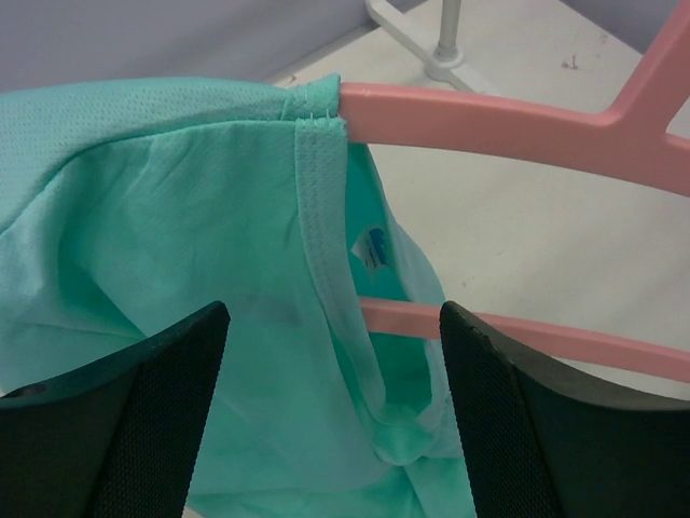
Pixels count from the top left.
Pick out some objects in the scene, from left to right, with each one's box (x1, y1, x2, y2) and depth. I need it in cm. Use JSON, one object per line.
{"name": "pink plastic chair", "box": [340, 0, 690, 382], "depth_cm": 12.1}
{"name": "white metal stand", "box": [365, 0, 498, 95], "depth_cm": 62.4}

